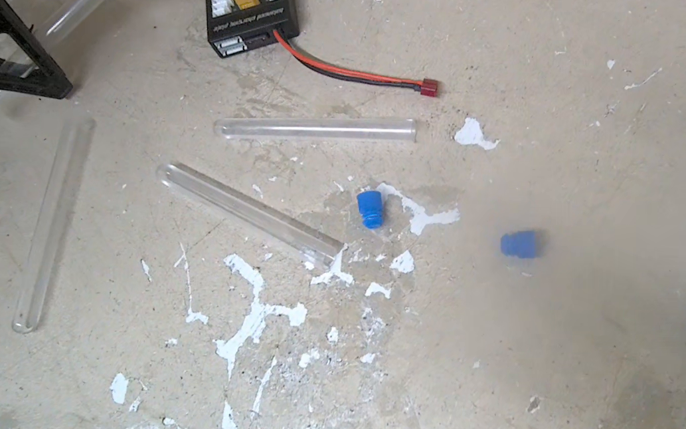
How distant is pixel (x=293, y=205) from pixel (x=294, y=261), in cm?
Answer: Approximately 3.8 centimeters
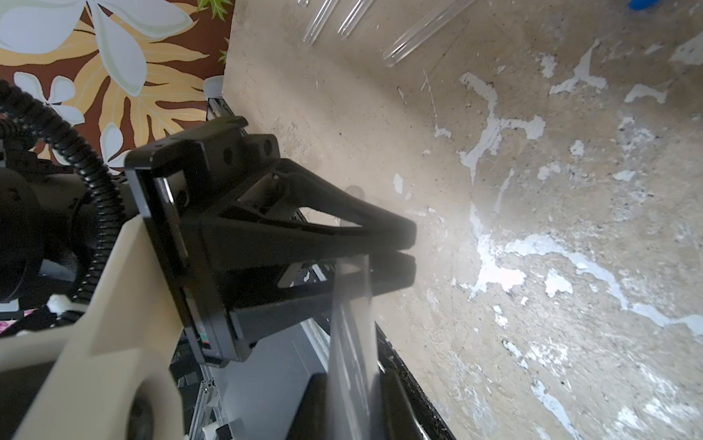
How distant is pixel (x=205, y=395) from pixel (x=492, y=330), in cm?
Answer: Approximately 76.1 centimeters
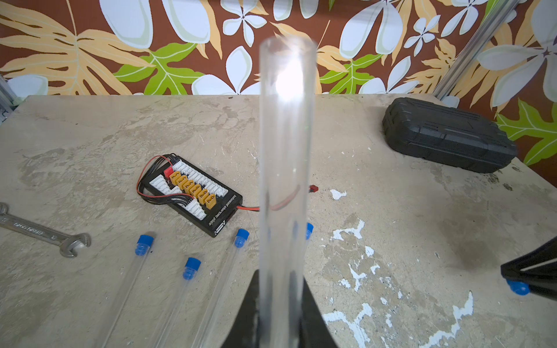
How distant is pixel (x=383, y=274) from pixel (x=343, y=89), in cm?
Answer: Approximately 50.7 centimeters
